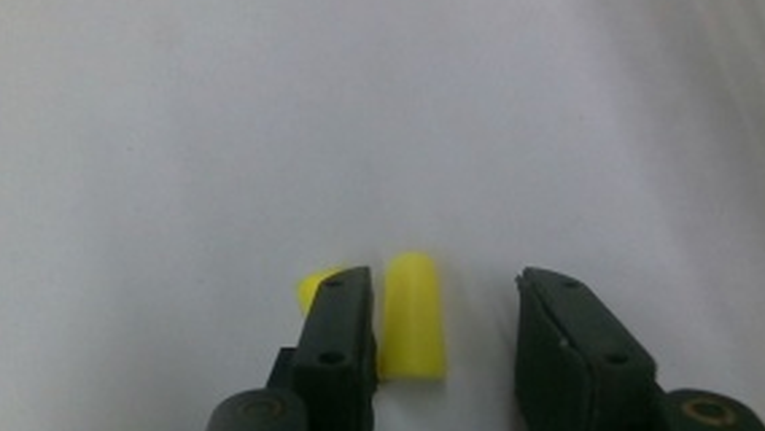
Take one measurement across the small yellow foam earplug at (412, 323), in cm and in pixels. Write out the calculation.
Actual size ≈ 2.7 cm
Edge pixels: (412, 251), (412, 381)
Size in the image = 381 - 251 = 130 px
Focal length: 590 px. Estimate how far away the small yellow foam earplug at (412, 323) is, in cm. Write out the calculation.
Distance = focal length * actual size / size in the image = 590 * 2.7 / 130 = 12.3 cm
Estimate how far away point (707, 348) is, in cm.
11.3
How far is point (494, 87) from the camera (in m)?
0.126
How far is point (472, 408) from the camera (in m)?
0.118
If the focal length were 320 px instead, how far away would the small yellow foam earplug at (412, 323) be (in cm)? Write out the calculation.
Distance = focal length * actual size / size in the image = 320 * 2.7 / 130 = 6.6 cm
